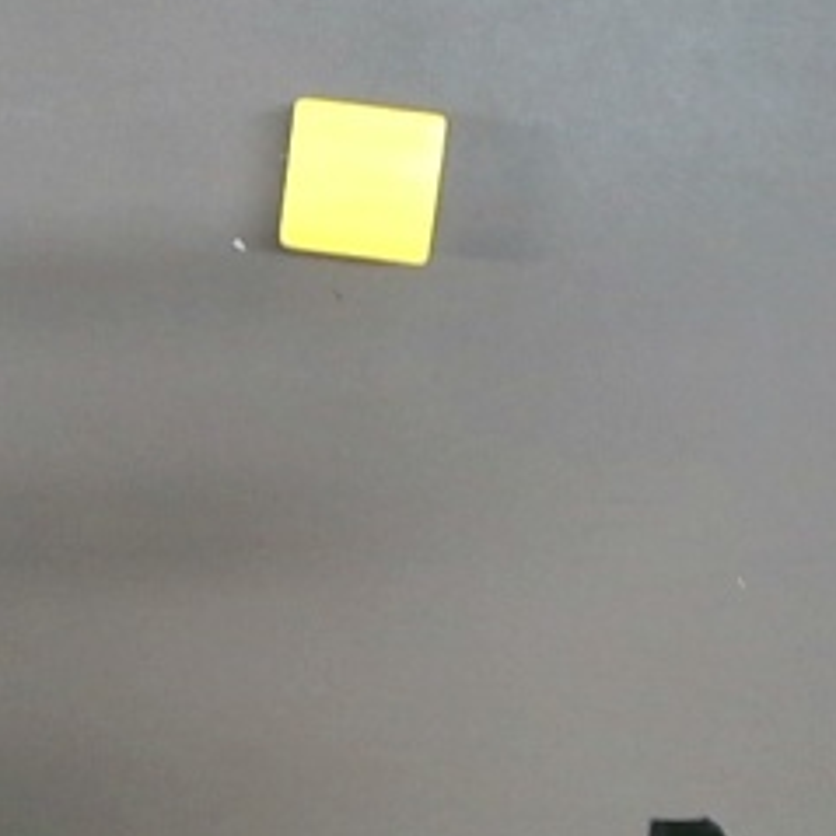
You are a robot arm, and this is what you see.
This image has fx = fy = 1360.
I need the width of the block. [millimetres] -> About 49 millimetres across.
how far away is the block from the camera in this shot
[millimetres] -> 444 millimetres, roughly.
